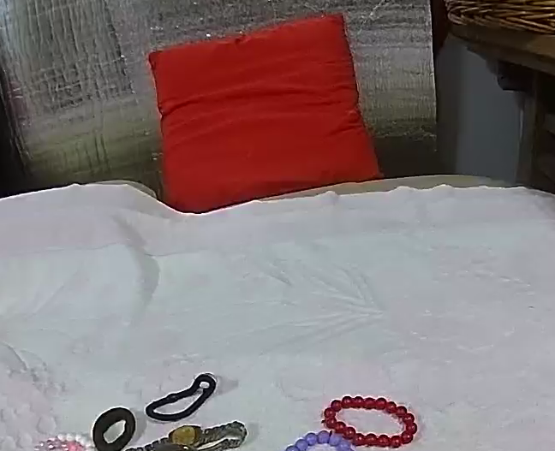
What distance separates the spot at pixel [264, 373] from the camera? Give it in centimetres. A rough figure will do. Leave out the unit.
Answer:
45
What distance separates the spot at pixel [468, 44] from the camera? Give it in centimetres. A rough figure will do. Leave out the unit.
Answer:
107
What distance separates the spot at pixel [239, 322] from the camera? Give it in centimetres. A rough figure will do. Leave out the unit.
Answer:
53
What distance separates the spot at pixel [181, 253] from the camera? Give it in centimetres. A rough figure will do. Leave out the unit.
Answer:
71
What distance separates the spot at pixel [256, 279] from the camera? Give it in centimetres. A rough figure will do. Leave out the unit.
Answer:
61
What distance separates the spot at pixel [320, 134] from the camera? Give it in centimetres. A rough figure will do. Leave out the unit.
Answer:
98
Checking: how far is the spot at pixel [372, 124] from my camera right now? Give it in centimetres. A rough figure will do. Leave out the unit.
Answer:
118
